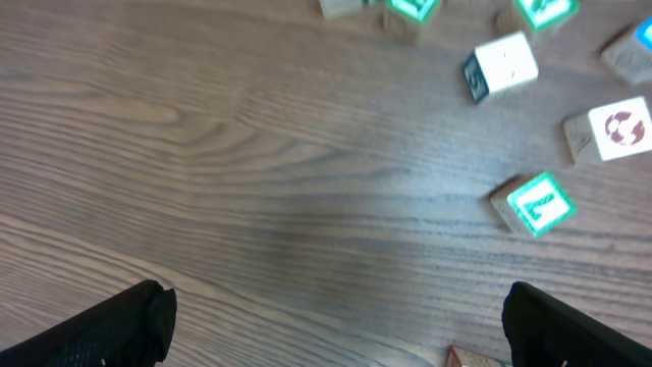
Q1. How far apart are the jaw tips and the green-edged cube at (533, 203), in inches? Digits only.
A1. 6.3

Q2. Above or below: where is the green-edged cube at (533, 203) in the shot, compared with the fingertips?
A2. above

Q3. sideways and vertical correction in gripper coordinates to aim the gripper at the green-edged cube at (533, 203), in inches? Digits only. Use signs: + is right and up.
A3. [4.9, -0.9]

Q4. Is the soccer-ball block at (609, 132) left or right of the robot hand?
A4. right

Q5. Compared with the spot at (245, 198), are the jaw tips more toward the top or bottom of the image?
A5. bottom

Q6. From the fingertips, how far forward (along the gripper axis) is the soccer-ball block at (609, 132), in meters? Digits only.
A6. 0.117

